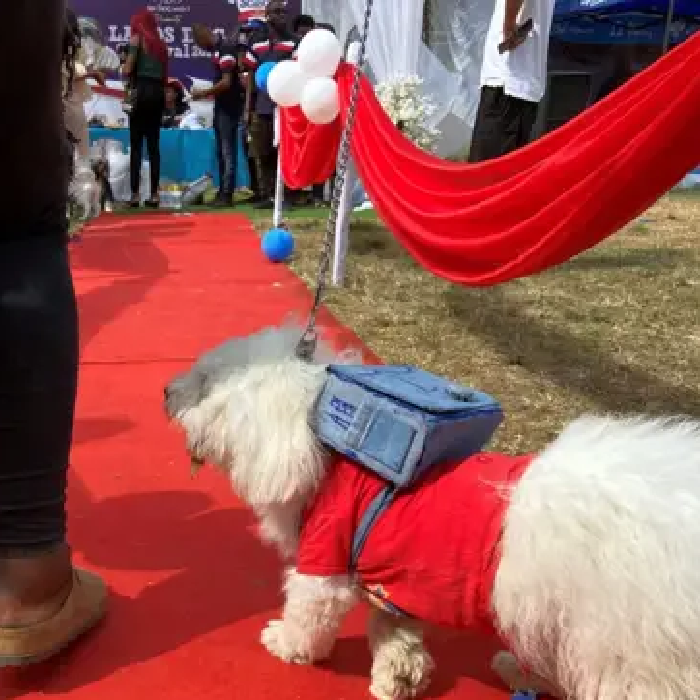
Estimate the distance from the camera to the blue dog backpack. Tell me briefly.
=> Around 115.4 cm.
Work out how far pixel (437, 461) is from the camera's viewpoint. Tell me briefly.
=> Looks like 118.6 cm.
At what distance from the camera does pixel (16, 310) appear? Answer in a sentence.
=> That's 111.5 cm.
